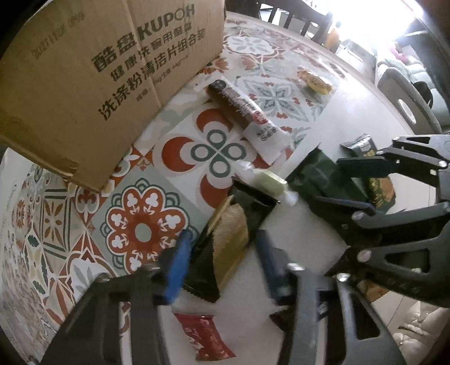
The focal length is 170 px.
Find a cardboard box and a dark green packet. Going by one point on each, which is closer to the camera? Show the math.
Cardboard box: at (92, 91), depth ≈ 7.0 cm
Dark green packet: at (221, 245), depth ≈ 11.2 cm
Compare the depths: 7.0 < 11.2
Closer: cardboard box
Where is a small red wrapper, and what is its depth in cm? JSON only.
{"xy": [199, 327], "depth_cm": 9.0}
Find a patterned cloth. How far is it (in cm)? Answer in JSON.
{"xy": [163, 180], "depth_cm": 13.5}
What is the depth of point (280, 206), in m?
0.129
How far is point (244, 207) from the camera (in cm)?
11.8
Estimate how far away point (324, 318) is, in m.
0.101
